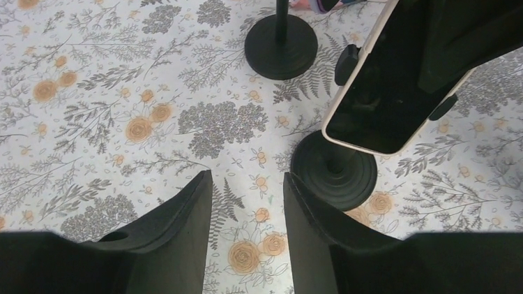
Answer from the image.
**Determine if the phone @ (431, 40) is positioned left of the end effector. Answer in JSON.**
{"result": false}

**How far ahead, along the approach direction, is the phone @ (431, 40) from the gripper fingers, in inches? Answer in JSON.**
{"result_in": 3.3}

